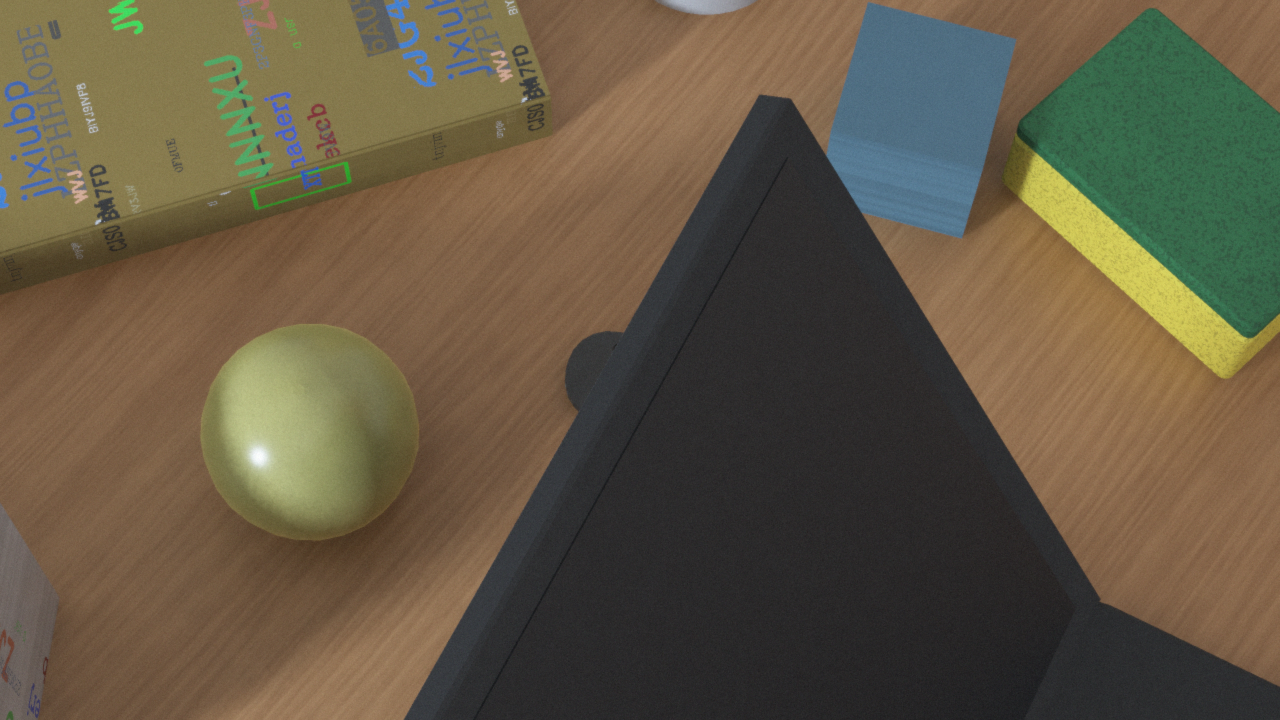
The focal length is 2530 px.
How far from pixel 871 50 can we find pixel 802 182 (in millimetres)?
179

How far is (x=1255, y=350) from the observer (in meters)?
0.700

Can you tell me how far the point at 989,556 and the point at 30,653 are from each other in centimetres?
24.4

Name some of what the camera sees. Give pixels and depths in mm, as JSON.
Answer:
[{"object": "block", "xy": [918, 117], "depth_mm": 688}, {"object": "ball", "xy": [309, 431], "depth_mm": 636}]

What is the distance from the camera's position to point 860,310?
1.812ft

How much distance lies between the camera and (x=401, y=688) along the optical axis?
666 millimetres

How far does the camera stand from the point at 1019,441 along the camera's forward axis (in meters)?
0.697

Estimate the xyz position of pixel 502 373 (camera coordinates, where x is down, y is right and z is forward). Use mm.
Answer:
(4, -38, 702)

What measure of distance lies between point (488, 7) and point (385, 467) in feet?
0.493

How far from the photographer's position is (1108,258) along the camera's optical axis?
2.320 feet

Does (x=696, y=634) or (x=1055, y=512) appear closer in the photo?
(x=696, y=634)

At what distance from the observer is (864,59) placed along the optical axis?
69.5cm

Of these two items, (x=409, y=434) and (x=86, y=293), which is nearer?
(x=409, y=434)

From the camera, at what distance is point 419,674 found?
0.668 metres

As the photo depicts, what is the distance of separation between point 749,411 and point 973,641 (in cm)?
12.3

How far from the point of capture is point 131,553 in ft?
2.230

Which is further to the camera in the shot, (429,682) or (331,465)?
(331,465)

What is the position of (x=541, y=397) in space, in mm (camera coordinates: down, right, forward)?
(10, -27, 700)
